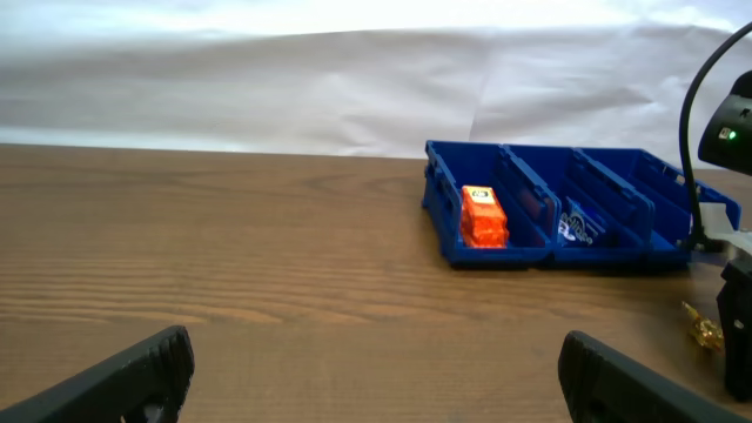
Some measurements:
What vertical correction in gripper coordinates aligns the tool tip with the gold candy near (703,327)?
0.161 metres down

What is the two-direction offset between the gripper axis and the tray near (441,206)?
0.060 metres right and 0.105 metres down

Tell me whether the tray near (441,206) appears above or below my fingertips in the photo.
Above

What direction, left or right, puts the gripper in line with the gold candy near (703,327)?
Right

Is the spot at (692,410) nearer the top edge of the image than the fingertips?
No

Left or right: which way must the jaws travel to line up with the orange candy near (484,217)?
Right

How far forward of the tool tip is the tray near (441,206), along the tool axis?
0.308 metres

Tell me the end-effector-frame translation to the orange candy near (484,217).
0.105 metres right, 0.112 metres down and 0.297 metres forward

